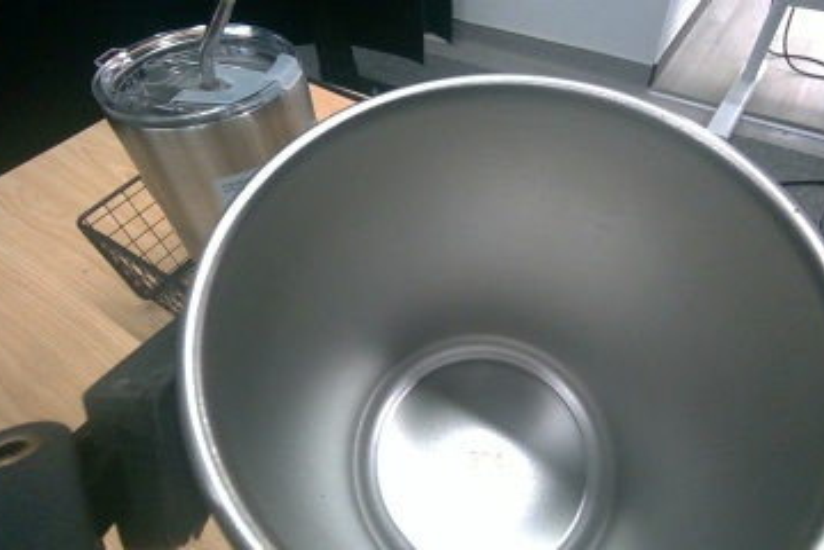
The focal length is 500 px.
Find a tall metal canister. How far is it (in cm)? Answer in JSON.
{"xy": [207, 113], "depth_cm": 19.8}
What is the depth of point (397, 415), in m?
0.114
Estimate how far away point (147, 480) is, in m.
0.064
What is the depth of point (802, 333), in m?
0.070
